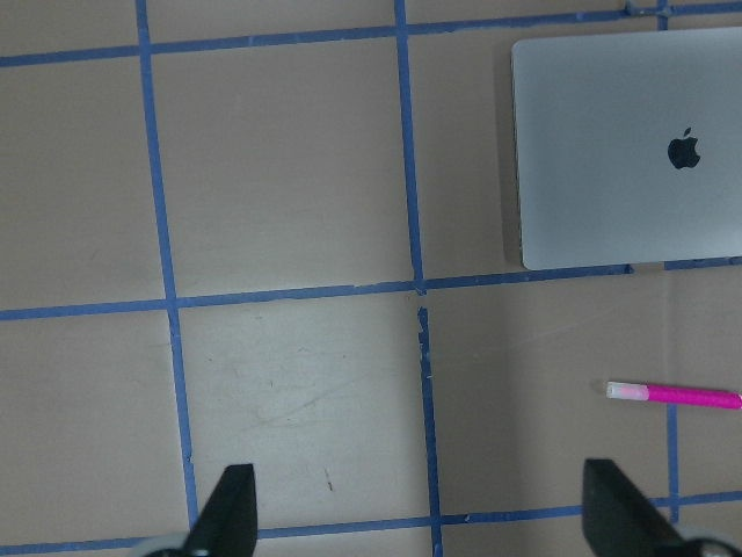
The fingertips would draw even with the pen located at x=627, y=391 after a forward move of 35.6 cm.
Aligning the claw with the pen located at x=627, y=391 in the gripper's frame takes 23.1 cm right and 9.1 cm down.
